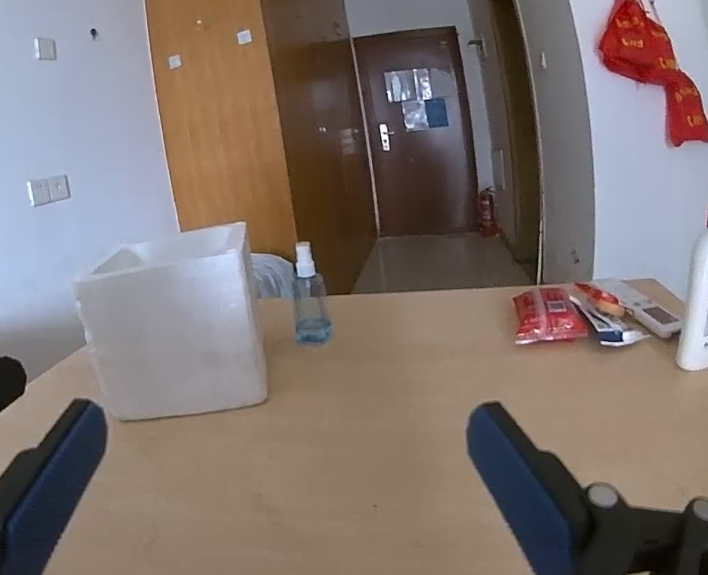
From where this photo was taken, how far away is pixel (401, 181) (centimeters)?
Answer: Around 412 cm.
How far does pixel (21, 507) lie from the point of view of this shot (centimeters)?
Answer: Somewhere near 6 cm.
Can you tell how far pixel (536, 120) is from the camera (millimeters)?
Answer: That's 2138 mm.
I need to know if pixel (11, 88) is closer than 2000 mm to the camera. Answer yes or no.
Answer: Yes.
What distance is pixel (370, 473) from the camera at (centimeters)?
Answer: Estimated at 31 cm.
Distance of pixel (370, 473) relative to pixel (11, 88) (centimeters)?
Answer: roughly 147 cm
